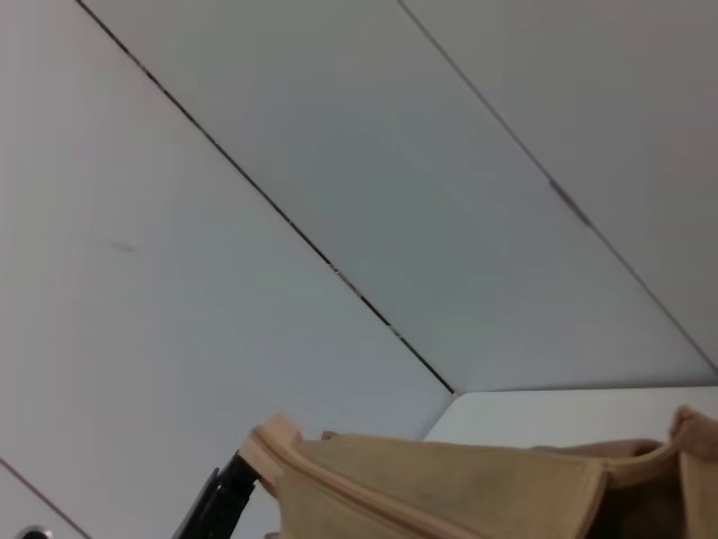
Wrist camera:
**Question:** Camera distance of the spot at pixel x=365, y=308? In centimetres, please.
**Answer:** 85.9

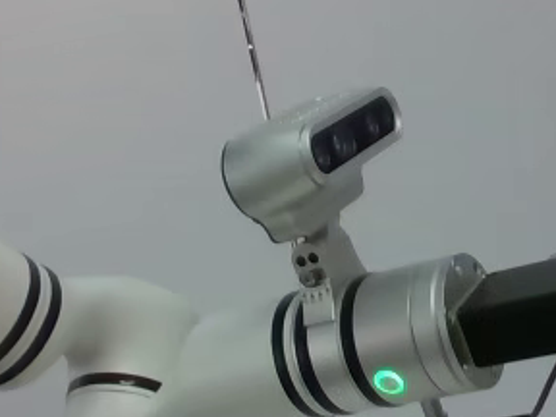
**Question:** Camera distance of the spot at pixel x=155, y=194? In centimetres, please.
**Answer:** 78.8

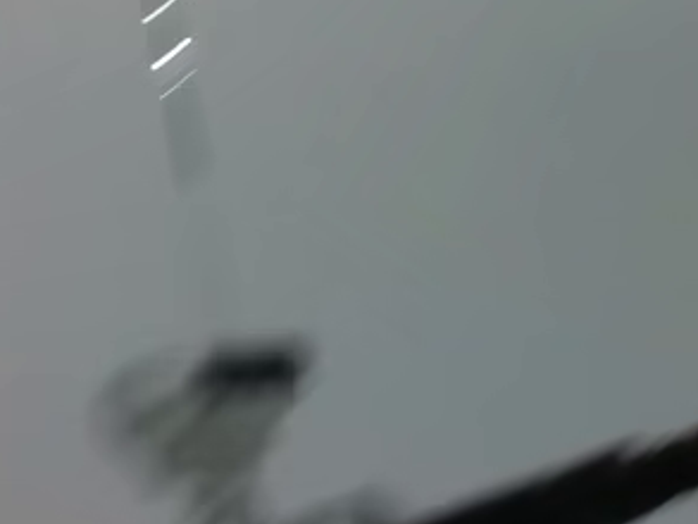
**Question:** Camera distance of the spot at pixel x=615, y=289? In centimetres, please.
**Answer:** 86.5

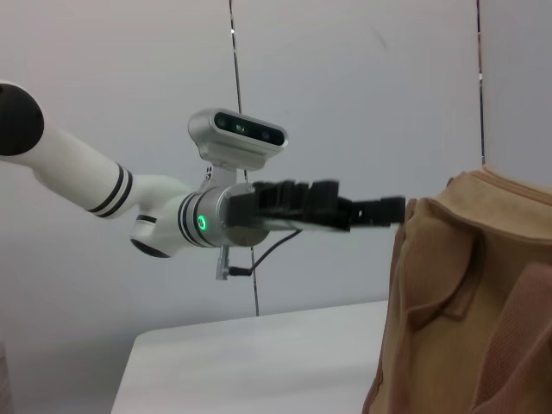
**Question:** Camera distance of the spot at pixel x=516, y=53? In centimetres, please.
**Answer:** 77.8

